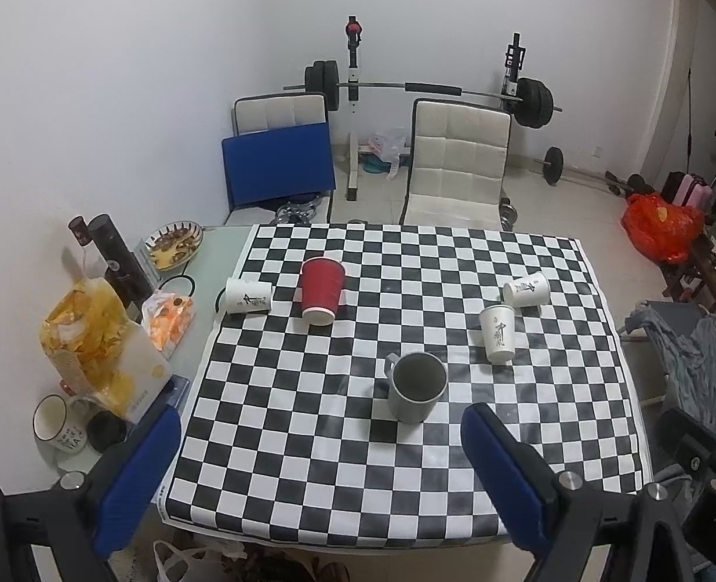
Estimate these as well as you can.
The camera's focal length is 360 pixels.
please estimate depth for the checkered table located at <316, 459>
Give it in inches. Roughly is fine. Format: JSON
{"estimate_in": 20}
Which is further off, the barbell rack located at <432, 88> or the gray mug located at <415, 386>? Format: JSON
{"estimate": "barbell rack"}
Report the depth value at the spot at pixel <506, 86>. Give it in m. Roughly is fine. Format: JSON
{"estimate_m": 1.85}
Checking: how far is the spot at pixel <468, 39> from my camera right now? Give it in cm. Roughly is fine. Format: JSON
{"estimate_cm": 181}
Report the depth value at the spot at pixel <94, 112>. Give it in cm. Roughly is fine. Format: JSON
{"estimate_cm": 56}
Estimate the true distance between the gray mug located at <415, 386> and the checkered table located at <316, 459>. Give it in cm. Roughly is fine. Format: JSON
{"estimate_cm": 20}
